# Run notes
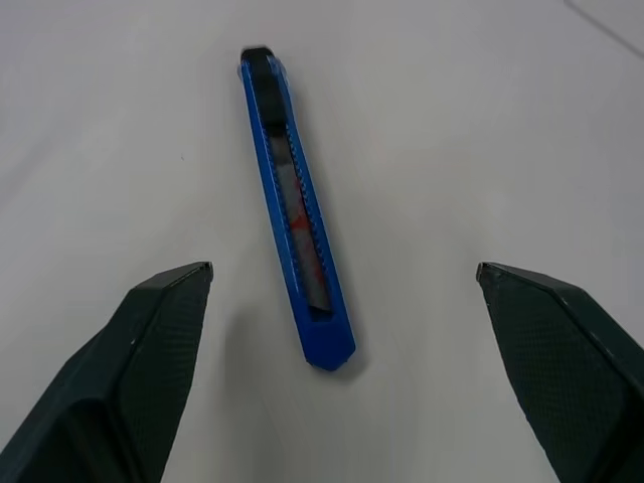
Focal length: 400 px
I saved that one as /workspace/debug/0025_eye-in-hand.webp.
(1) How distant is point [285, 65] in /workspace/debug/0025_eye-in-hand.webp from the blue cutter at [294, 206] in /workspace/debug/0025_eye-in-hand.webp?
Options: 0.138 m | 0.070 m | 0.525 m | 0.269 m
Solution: 0.070 m
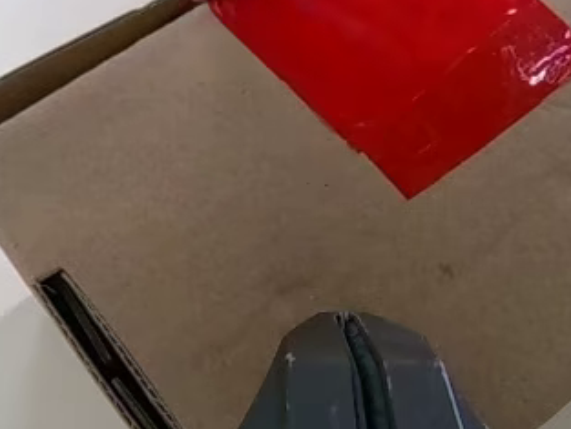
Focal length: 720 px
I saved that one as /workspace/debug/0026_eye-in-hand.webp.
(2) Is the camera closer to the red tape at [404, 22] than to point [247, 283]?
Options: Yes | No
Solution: No
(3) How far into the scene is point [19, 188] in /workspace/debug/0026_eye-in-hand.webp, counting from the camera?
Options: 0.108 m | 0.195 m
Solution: 0.108 m
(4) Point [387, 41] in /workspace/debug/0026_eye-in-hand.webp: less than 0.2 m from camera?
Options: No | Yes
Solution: Yes
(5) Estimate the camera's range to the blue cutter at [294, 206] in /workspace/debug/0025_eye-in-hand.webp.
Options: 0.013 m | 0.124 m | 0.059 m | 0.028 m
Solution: 0.124 m
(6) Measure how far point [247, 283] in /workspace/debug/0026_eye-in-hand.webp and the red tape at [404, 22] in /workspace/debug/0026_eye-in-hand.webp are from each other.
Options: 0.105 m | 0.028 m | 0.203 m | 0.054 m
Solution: 0.054 m
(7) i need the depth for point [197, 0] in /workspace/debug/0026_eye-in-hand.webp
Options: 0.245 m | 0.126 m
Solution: 0.126 m
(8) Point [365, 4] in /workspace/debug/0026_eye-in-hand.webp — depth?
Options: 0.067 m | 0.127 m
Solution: 0.127 m
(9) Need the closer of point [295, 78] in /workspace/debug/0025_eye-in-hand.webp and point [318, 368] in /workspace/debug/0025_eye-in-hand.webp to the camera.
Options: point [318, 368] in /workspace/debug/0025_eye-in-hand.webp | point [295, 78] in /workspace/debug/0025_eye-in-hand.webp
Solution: point [318, 368] in /workspace/debug/0025_eye-in-hand.webp
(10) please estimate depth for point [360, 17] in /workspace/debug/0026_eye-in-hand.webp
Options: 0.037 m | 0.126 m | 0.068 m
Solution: 0.126 m
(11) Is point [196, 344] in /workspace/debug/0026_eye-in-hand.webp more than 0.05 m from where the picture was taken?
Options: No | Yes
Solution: Yes
